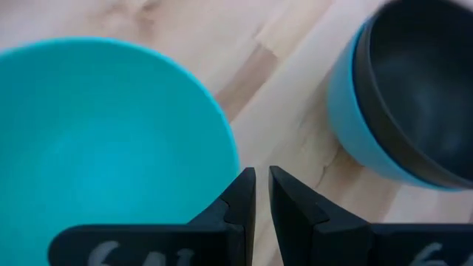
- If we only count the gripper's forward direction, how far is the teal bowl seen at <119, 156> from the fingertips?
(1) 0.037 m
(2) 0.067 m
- 2
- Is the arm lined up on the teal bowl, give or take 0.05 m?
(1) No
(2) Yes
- 1
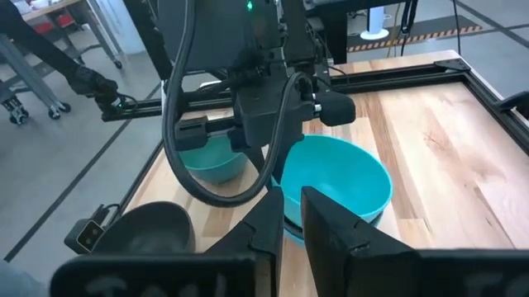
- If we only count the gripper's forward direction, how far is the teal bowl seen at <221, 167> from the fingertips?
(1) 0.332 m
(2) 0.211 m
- 1
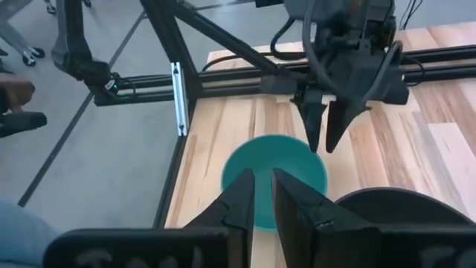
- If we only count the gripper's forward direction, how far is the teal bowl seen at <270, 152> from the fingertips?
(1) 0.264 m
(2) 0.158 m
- 1
